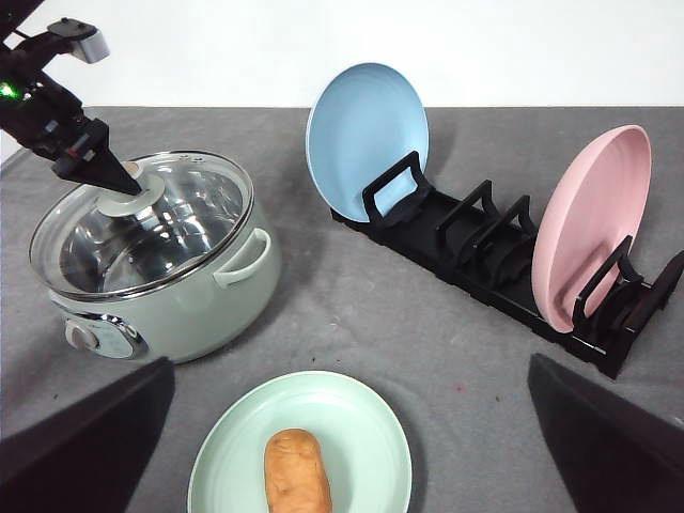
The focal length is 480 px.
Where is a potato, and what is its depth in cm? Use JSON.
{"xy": [297, 470], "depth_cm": 40.5}
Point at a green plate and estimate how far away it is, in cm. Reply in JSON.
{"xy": [353, 417], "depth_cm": 47.7}
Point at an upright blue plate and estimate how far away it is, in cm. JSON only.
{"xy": [367, 128], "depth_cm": 64.8}
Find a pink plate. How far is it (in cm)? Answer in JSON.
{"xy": [588, 230], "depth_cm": 50.9}
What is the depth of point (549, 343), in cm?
51.0
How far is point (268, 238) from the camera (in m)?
0.52
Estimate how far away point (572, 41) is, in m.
0.74
